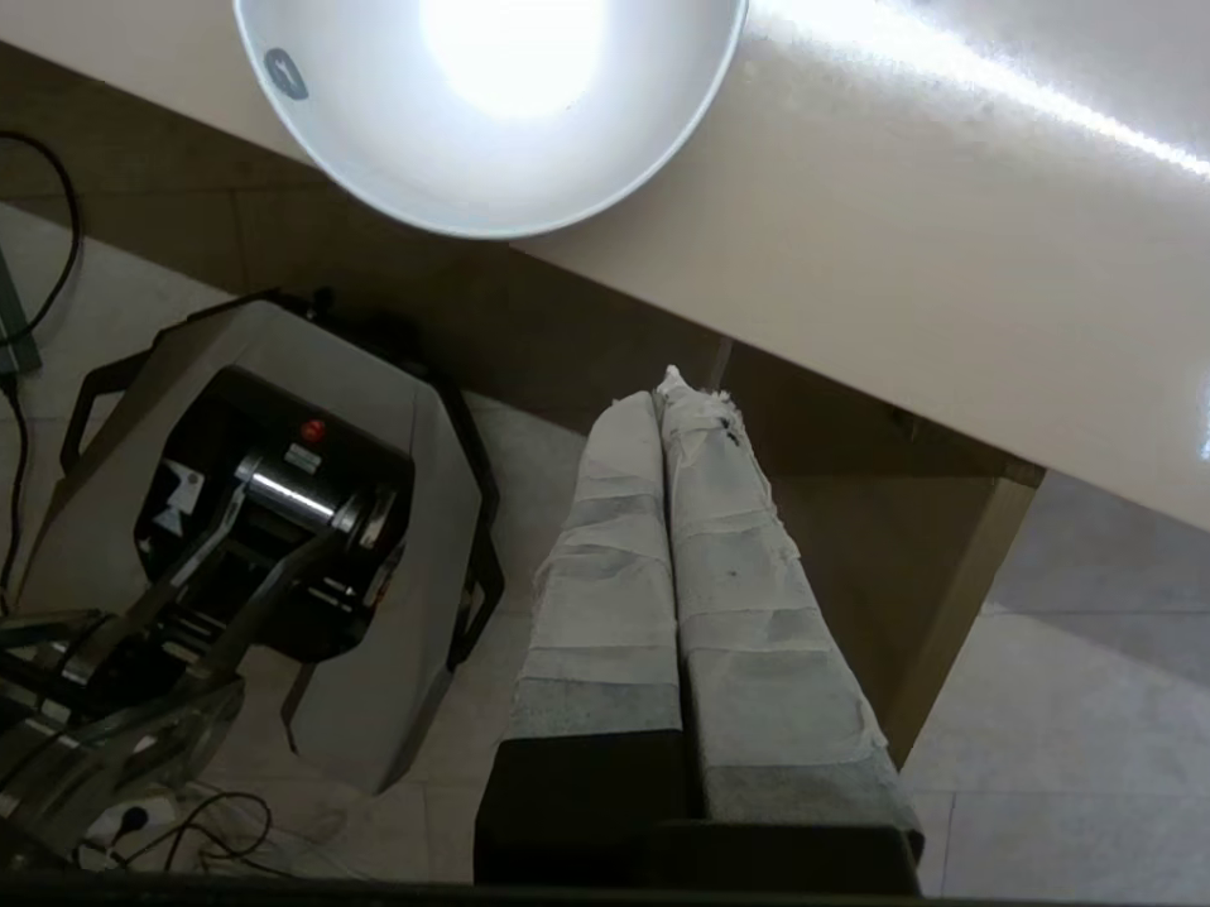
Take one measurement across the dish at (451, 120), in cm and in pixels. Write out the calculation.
Physical span ≈ 9.5 cm
Endpoints: (281, 120), (699, 120)
Span in pixels = 699 − 281 = 418 px
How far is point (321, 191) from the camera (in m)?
1.191
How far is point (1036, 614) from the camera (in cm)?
131.1
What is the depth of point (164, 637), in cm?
92.0
